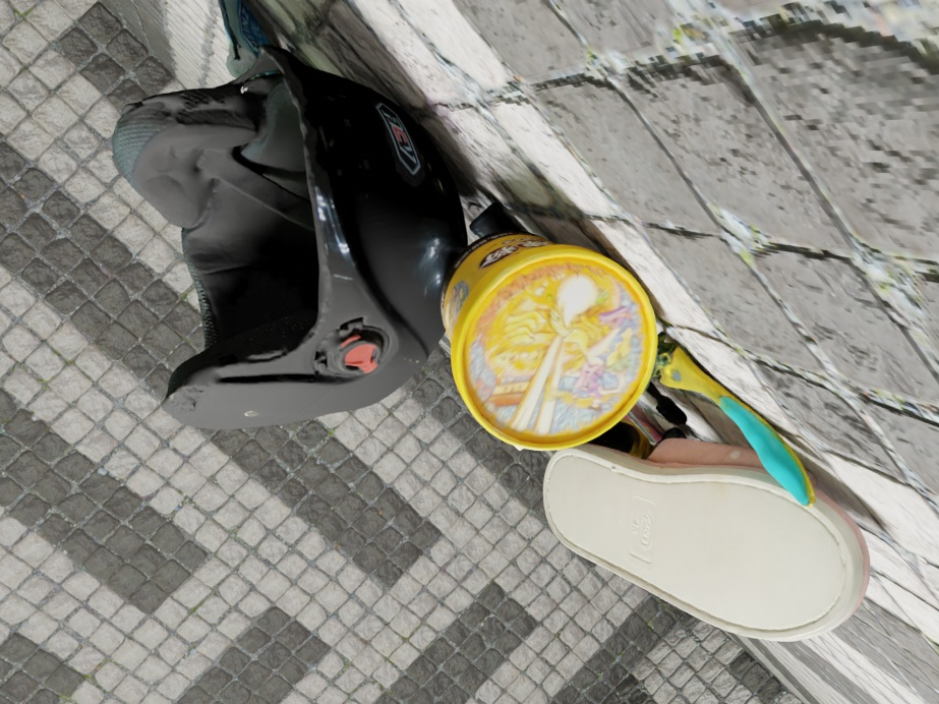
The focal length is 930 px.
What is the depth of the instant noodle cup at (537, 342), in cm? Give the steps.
Endpoints: (534, 235), (534, 450)
True span ≈ 13.1 cm
Apparent span = 450 - 235 = 215 px
Depth = focal length · true span / apparent span = 930 · 13.1 / 215 = 56.7 cm
